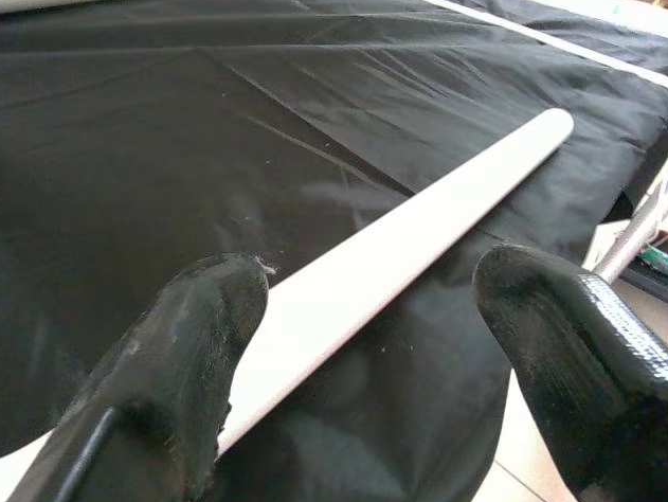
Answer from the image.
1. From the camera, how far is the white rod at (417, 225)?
approximately 22.2 cm
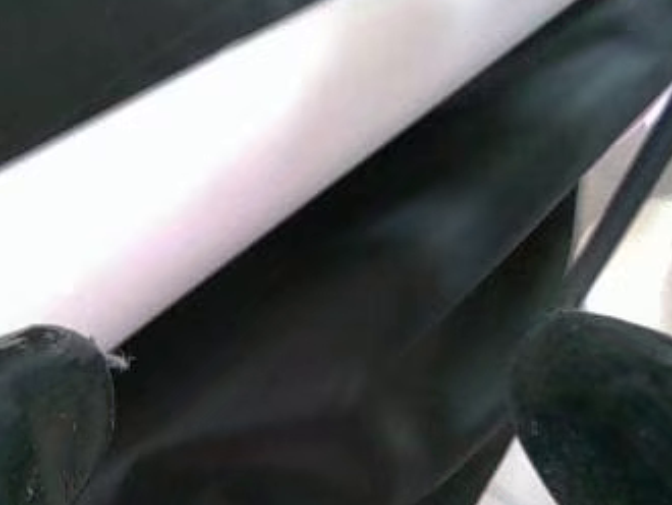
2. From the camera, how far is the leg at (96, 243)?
approximately 15.4 cm
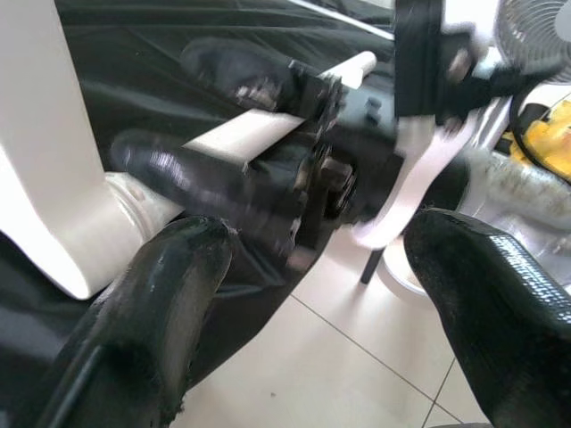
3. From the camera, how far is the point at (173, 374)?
approximately 6.5 cm
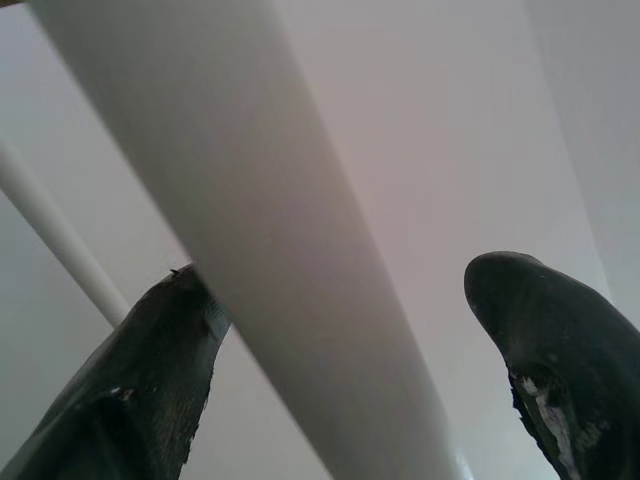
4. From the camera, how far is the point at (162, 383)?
approximately 6.5 cm
